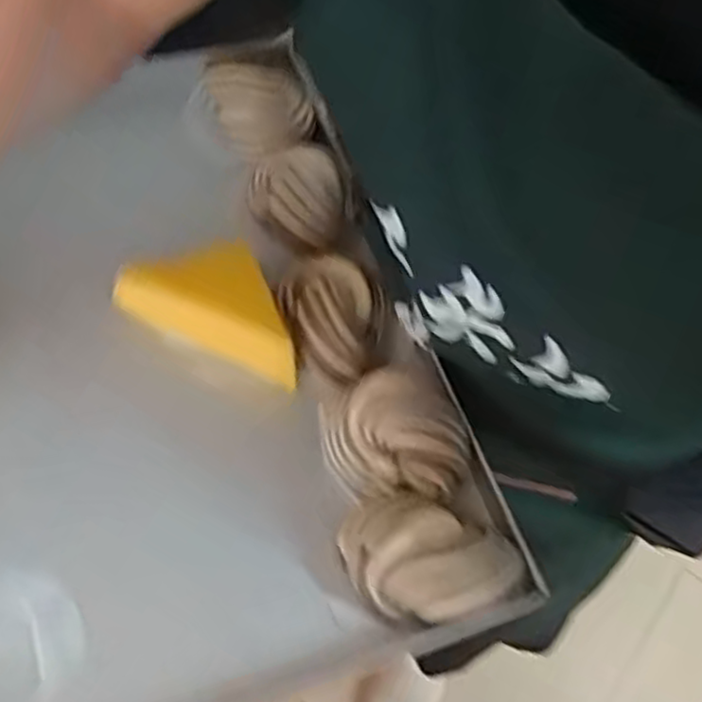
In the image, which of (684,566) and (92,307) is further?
(684,566)

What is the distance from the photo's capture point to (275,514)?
0.455 metres

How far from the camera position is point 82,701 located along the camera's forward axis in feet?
1.215

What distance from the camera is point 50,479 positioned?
44.2cm

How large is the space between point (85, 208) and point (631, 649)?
1.155m

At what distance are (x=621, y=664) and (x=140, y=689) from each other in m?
1.075

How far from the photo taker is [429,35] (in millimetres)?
280

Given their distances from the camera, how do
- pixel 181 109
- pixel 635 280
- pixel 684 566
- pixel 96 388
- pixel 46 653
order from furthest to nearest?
pixel 684 566, pixel 181 109, pixel 96 388, pixel 46 653, pixel 635 280

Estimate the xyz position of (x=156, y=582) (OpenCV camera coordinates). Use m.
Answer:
(-0.111, 0.132, 0.423)

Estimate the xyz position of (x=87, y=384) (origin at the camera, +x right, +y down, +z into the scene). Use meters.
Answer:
(-0.169, 0.022, 0.475)

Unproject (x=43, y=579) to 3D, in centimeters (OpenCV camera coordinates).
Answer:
(-17.1, 12.7, 41.0)

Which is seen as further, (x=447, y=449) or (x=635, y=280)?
(x=447, y=449)

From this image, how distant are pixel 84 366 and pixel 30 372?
33 millimetres

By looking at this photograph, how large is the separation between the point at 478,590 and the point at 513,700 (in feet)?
3.118

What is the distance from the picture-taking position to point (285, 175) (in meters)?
0.486

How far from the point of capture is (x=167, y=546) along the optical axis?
0.437 metres

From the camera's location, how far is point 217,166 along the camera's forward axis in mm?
565

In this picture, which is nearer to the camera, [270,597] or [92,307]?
[270,597]

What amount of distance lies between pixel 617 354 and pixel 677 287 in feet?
0.146

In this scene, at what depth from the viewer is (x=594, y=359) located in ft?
0.988

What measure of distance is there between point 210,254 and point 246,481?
0.487 feet

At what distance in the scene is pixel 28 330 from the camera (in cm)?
47.3

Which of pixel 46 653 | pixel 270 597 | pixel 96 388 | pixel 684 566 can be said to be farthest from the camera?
pixel 684 566
